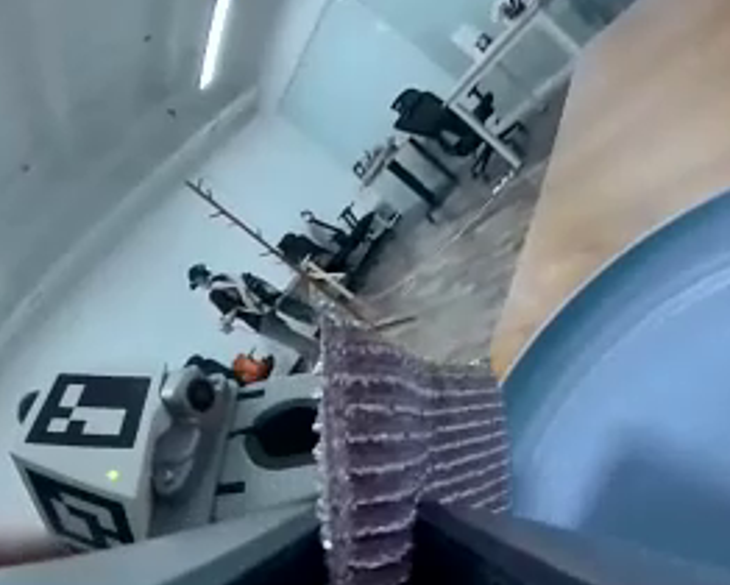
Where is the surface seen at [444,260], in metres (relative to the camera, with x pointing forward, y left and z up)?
(3.007, -0.575, 0.234)

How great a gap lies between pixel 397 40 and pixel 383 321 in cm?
279.3

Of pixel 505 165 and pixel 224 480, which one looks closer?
pixel 224 480

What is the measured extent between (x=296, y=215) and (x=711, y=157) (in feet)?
17.002

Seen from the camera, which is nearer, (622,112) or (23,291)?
(622,112)

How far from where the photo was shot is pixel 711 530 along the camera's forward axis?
0.106 m

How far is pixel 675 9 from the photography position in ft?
1.233

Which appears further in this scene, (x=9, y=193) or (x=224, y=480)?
(x=9, y=193)

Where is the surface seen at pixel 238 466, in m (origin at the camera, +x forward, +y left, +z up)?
(0.190, 0.062, -0.084)

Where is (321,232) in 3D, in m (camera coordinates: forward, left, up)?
(5.199, 0.541, 0.749)

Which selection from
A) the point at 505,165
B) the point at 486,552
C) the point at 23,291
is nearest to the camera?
the point at 486,552

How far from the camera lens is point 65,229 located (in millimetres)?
4273

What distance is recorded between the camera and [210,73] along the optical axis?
3909 millimetres

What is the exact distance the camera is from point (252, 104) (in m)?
5.105

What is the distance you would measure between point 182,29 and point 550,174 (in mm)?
5247

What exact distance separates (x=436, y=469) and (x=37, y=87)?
442.1cm

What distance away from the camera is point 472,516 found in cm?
8.7

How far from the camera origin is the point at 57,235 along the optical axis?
4.237m

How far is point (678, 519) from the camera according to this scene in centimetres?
11.9

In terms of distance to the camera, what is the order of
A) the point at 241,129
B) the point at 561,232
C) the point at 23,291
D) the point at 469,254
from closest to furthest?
the point at 561,232 < the point at 469,254 < the point at 23,291 < the point at 241,129

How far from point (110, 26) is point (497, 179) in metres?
3.755

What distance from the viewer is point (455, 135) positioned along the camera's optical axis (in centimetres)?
329.2

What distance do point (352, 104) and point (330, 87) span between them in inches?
12.75
